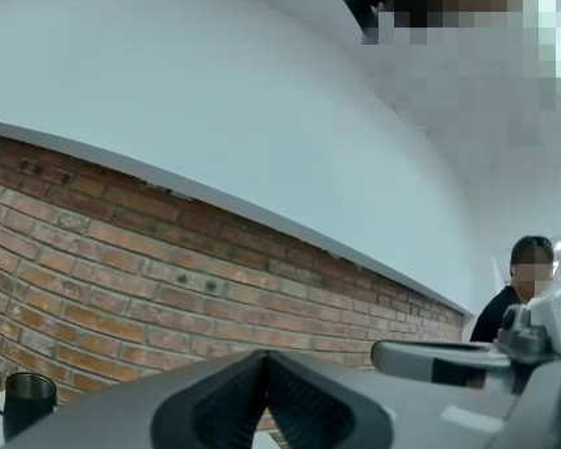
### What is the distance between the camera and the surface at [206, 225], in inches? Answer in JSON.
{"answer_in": 22.7}

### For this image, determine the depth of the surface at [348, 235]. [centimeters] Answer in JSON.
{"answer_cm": 66.1}

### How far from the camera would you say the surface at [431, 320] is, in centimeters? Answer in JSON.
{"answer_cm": 113.1}

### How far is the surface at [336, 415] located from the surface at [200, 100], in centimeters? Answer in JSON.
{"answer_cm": 70.4}

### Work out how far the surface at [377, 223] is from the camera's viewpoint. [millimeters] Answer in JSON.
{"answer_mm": 773}

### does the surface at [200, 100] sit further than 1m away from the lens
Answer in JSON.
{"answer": false}

